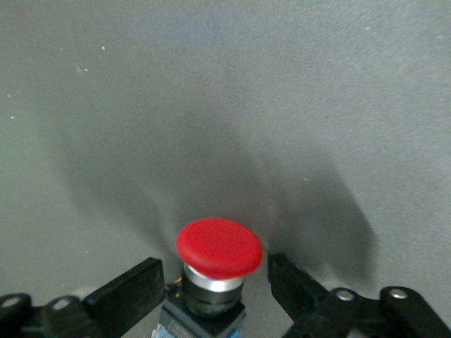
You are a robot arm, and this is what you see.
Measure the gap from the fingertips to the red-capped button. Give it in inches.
roughly 1.9 in
